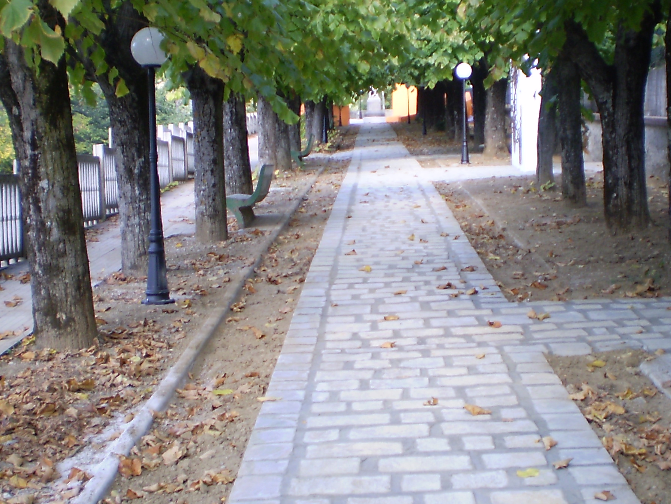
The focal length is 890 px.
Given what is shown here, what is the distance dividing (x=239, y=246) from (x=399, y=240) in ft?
7.99

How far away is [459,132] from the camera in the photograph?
3971cm

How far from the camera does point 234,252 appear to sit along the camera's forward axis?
42.5 ft

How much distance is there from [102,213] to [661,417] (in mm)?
14834

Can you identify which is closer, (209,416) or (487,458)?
(487,458)

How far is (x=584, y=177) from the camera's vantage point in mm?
15967

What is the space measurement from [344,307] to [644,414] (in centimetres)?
394

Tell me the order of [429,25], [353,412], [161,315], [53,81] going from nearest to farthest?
[353,412], [53,81], [161,315], [429,25]

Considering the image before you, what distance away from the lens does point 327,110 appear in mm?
51095

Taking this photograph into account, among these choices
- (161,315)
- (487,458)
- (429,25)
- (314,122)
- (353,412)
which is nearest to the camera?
(487,458)

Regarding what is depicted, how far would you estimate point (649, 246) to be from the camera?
11131mm

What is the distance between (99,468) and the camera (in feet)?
17.2

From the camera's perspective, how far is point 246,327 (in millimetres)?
8671

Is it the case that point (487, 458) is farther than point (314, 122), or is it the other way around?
point (314, 122)

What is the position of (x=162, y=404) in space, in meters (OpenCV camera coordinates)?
(-1.22, 1.07, 6.39)

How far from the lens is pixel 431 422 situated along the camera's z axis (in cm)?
570

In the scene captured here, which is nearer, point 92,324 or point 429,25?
point 92,324

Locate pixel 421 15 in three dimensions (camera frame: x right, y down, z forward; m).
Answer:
(1.24, -3.40, 12.60)

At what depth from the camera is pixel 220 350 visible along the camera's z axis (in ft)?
26.1

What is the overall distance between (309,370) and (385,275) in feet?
13.0

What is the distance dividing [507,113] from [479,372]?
2450 cm

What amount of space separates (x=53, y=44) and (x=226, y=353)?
4578 millimetres

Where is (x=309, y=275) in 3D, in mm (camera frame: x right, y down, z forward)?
(-323, 281, 11021)
